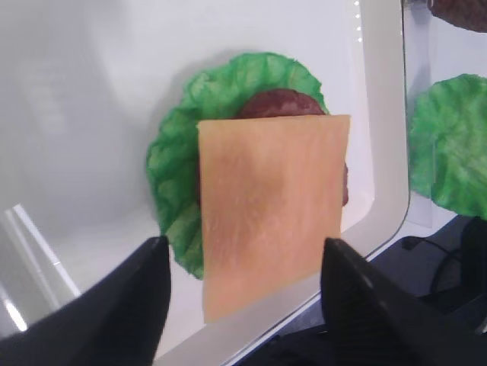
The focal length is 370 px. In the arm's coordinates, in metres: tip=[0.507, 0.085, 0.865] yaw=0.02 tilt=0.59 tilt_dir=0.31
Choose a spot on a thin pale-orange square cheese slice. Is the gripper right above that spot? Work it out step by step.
Thin pale-orange square cheese slice: pixel (270, 203)
Where the gripper would land: (201, 222)
Offset right in the image ≈ 0.033 m
Offset up in the image ≈ 0.002 m
Image right, in the arm's axes = (cos(yaw), sin(yaw)) = (cos(0.02), sin(0.02)) = (1.000, 0.020)
Image up, in the arm's axes = (-sin(yaw), cos(yaw)) = (-0.020, 1.000)
Move = offset right · image right + offset up · image up = 0.033 · (1.000, 0.020) + 0.002 · (-0.020, 1.000) = (0.033, 0.003) m
Target = tip + move = (0.507, 0.085) + (0.033, 0.003) = (0.540, 0.088) m
Distance to move = √(0.033² + 0.003²) = 0.033 m
Lined up (within 0.02 m)? 0.033 ≥ 0.02, so no
